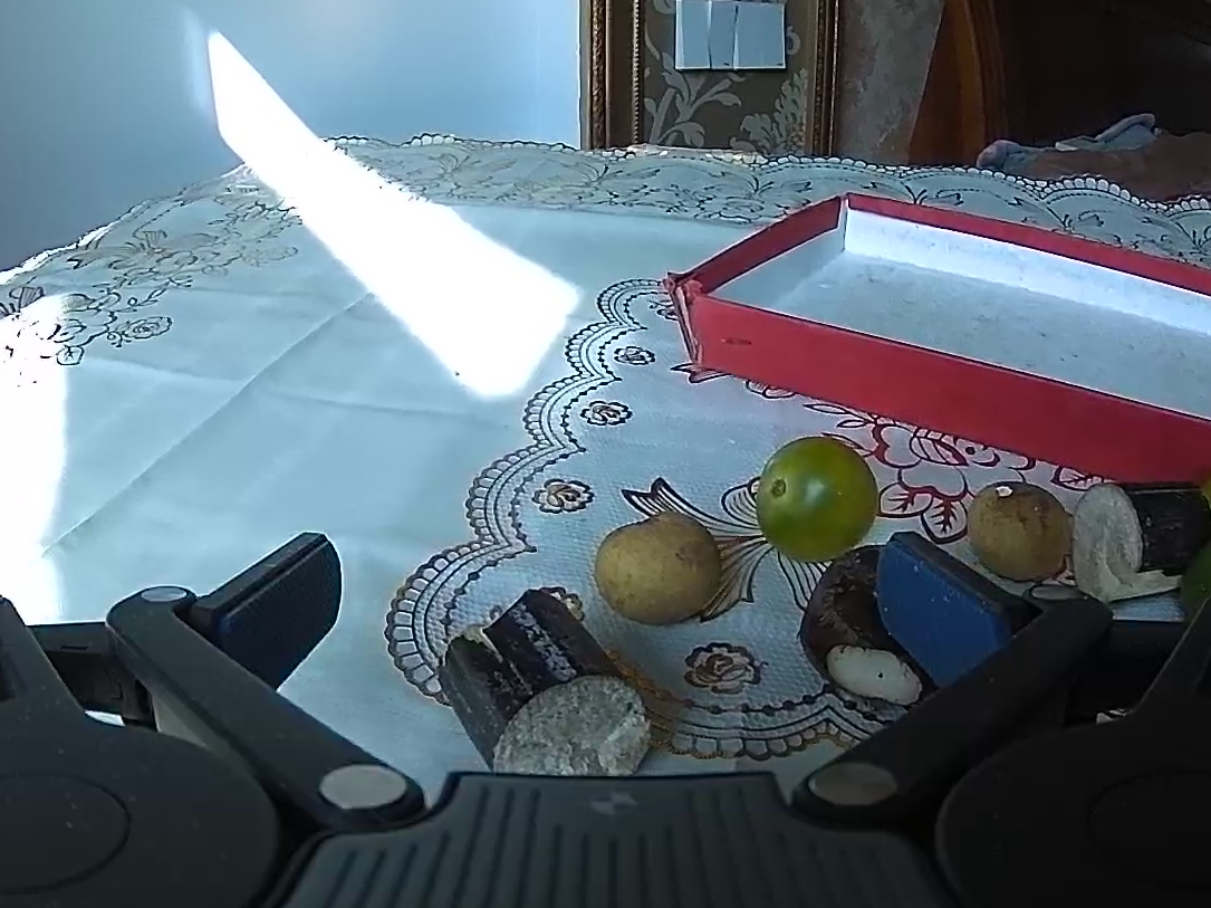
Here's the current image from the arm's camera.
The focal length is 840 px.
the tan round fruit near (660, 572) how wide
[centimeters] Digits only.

3.0

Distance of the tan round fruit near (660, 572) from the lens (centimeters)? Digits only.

18.7

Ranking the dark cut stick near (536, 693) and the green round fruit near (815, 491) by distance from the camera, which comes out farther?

green round fruit

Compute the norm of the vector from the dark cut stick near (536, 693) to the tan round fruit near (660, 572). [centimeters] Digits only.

5.5

